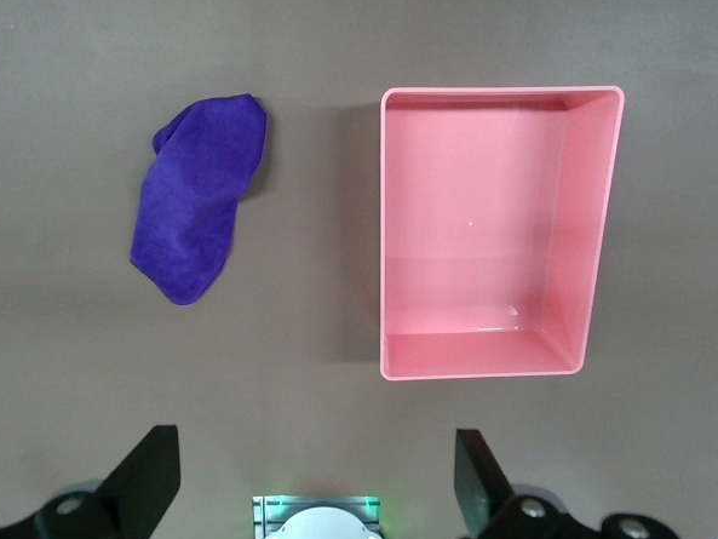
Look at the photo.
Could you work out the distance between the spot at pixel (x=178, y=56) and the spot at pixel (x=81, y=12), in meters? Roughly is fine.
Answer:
Roughly 0.11m in a straight line.
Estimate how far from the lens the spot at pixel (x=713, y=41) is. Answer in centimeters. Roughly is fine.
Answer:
The spot at pixel (x=713, y=41) sits about 54cm away.
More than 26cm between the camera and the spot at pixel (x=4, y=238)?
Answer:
yes
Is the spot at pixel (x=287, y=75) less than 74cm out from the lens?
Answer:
yes
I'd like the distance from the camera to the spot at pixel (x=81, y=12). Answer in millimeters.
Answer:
I'd say 499mm.
